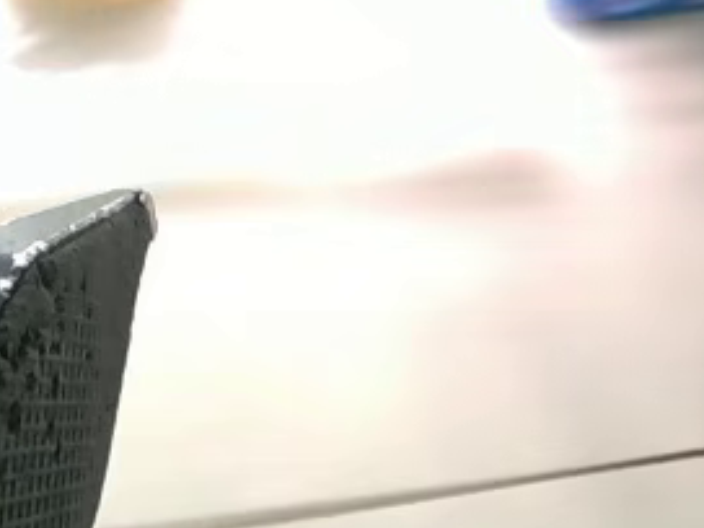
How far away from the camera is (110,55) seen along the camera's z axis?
0.378 meters

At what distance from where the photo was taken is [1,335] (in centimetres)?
7.1

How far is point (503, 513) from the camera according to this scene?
27.7 cm

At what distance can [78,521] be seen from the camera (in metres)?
0.084

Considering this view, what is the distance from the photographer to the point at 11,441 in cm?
7.2

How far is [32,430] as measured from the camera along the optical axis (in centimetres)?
7.5

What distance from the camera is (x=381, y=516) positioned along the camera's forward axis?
272mm

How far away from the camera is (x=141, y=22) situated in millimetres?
392
